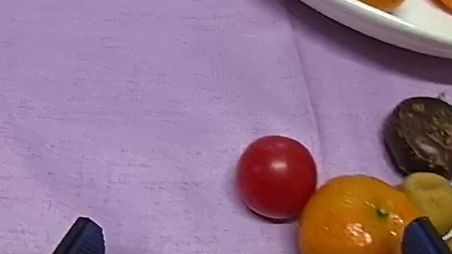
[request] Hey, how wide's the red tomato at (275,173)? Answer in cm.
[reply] roughly 2.8 centimeters
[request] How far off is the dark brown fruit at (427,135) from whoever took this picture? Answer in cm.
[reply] roughly 17.1 centimeters
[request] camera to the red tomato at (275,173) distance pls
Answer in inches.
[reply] roughly 5.8 inches
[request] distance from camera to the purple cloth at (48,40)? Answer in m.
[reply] roughly 0.194 meters
